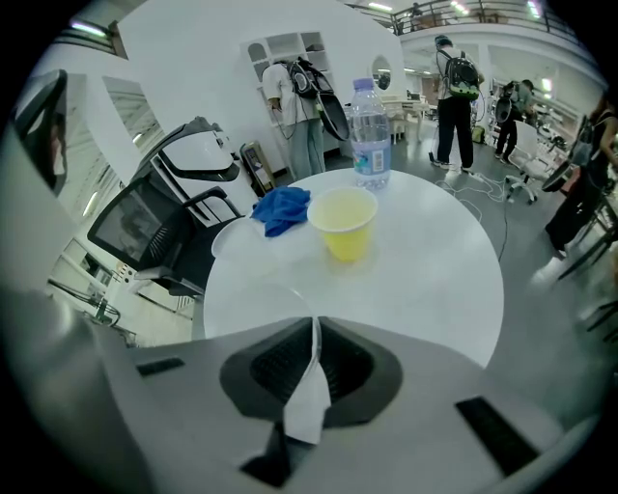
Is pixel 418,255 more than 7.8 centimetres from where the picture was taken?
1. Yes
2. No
1

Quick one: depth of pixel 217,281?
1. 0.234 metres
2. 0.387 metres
1

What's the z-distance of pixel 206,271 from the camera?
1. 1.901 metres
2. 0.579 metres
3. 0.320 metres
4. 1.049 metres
2

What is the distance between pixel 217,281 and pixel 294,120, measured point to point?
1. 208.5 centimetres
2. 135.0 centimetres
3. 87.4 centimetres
2

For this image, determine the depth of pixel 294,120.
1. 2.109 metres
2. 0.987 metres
2

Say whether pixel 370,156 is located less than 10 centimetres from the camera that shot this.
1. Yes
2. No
2

